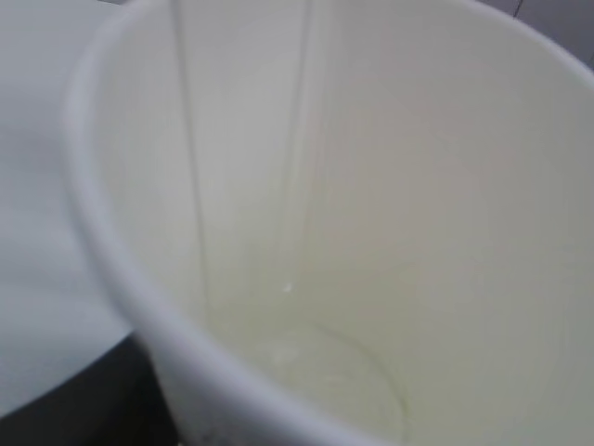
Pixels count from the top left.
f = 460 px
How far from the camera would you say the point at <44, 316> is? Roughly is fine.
approx. 7 inches
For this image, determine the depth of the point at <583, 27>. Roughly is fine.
approx. 21 inches
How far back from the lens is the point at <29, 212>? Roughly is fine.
approx. 9 inches
